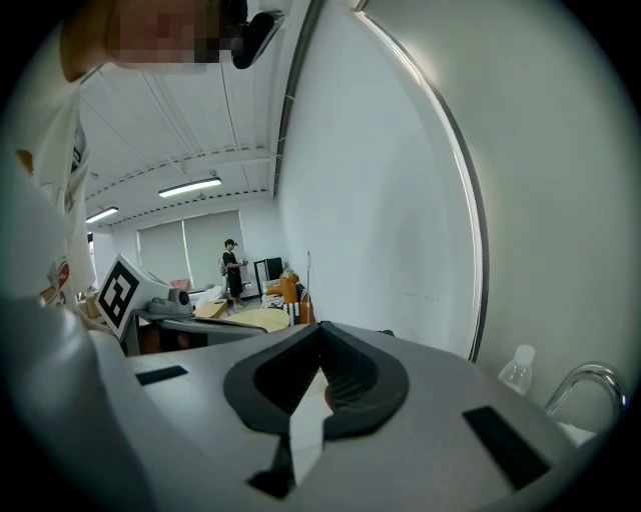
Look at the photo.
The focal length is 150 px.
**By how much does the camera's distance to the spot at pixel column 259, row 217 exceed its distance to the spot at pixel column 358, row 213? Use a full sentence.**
Compared with the spot at pixel column 358, row 213, the spot at pixel column 259, row 217 is farther from the lens by 128.0 inches.

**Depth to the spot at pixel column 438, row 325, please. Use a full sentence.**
The camera sees the spot at pixel column 438, row 325 at a depth of 12.3 inches.

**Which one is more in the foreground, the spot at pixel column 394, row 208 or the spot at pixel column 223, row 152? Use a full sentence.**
Between the spot at pixel column 223, row 152 and the spot at pixel column 394, row 208, the nearer to the camera turns out to be the spot at pixel column 394, row 208.

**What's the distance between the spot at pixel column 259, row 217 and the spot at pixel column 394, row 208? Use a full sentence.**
The estimated distance from the spot at pixel column 394, row 208 to the spot at pixel column 259, row 217 is 156.5 inches.

